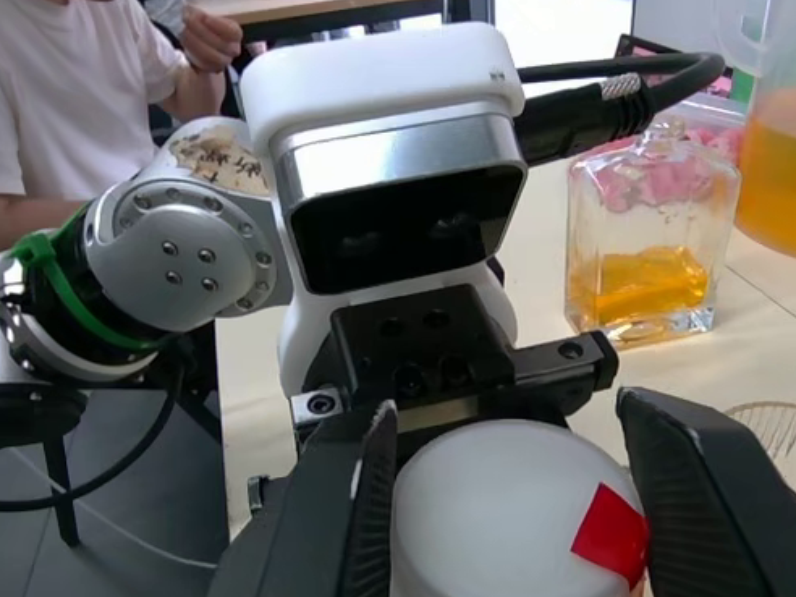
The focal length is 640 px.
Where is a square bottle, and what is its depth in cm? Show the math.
Location: (646, 245)
Edges: (566, 226), (731, 231)
Apparent size = √((731 − 566)² + (231 − 226)²) = 165 px
Physical size ≈ 10.4 cm
Depth = focal length × physical size / apparent size = 640 × 10.4 / 165 = 40.3 cm
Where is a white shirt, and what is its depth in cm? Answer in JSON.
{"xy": [46, 99], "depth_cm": 83.9}
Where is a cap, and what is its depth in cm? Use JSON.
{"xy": [503, 542], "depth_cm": 8.9}
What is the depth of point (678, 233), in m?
0.401
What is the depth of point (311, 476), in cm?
7.1
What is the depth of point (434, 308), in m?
0.141
